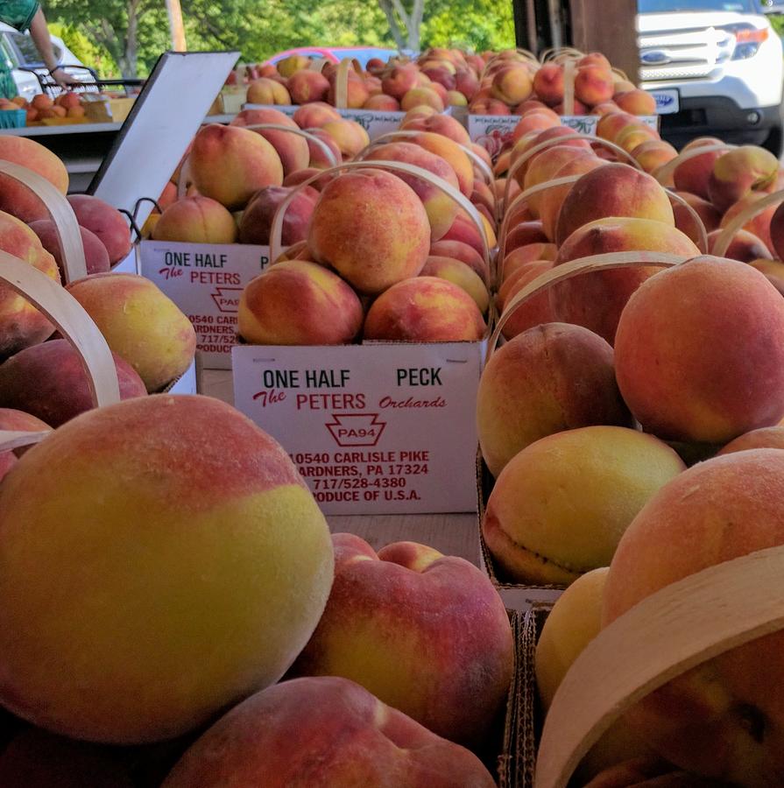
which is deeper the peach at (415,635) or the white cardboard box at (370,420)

The white cardboard box

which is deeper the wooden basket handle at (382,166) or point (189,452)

The wooden basket handle at (382,166)

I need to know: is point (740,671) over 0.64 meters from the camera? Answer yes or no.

No

